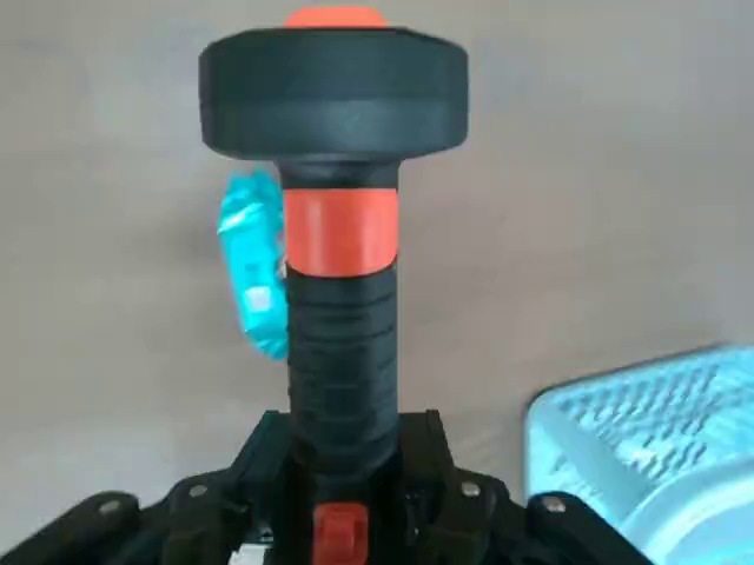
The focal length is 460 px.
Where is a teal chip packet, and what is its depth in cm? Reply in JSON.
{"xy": [250, 226], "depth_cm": 28.9}
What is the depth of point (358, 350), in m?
0.098
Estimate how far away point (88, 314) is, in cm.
32.1
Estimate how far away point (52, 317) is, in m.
0.316
